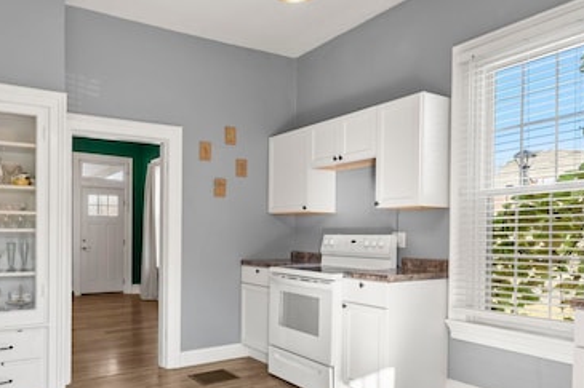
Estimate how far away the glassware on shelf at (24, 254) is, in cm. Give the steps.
Edges: (24, 240), (25, 271)
Actual span ~ 22.9 cm
Apparent span = sqrt((25 - 24)**2 + (271 - 240)**2) = 31 px
Focal length ~ 470 px
Depth = focal length * actual span / apparent span = 470 * 22.9 / 31 = 347.2 cm
